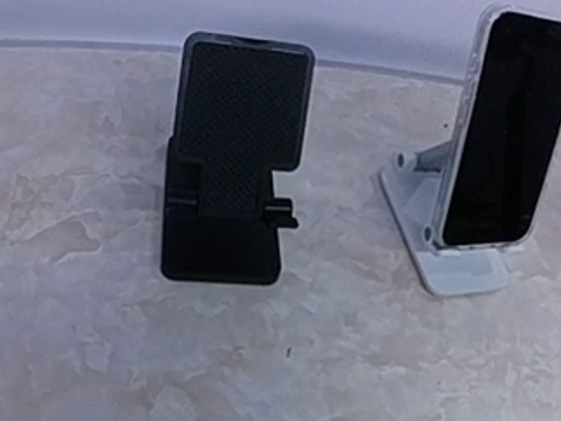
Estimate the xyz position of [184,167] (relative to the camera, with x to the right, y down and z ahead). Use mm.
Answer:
(-62, -28, 396)

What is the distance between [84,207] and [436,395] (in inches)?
9.40

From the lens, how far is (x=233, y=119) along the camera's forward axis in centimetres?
31.5

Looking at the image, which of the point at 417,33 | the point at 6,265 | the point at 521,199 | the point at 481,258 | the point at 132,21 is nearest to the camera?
the point at 6,265

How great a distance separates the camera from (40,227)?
35.1 centimetres

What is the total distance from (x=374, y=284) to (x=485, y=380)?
9.1 cm

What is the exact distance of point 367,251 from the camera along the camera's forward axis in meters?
0.392

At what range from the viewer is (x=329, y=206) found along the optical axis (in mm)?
413

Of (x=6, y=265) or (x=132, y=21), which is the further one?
(x=132, y=21)

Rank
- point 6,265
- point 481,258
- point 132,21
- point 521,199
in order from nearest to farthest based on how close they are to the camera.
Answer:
point 6,265 → point 521,199 → point 481,258 → point 132,21

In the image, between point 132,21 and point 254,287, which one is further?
point 132,21

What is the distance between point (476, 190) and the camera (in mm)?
348

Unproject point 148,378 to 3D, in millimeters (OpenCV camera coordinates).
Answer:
(-69, 85, 305)

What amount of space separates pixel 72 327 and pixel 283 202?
5.27 inches

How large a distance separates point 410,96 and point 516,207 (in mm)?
187

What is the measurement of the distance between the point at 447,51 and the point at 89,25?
12.99 inches

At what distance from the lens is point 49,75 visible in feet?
1.440

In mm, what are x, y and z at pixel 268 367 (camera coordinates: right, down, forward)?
(-7, 84, 323)

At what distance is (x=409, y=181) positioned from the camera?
0.430 metres

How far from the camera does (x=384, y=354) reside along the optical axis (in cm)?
34.4

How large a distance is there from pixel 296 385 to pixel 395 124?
24.9 cm

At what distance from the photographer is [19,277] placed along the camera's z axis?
1.069ft

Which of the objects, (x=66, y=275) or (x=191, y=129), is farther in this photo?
(x=66, y=275)
